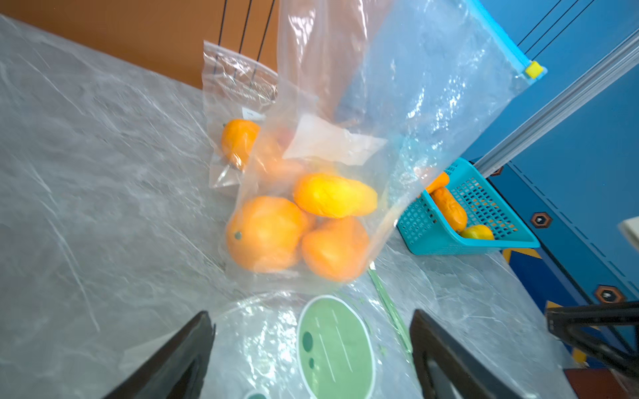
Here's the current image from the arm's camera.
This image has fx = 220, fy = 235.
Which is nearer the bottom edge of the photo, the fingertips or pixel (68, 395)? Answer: Pixel (68, 395)
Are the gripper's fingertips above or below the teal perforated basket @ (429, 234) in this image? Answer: Below
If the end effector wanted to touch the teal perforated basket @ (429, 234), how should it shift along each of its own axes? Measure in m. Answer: 0.206 right / 0.148 down / 0.260 forward
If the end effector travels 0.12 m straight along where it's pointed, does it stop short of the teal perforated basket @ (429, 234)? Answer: Yes
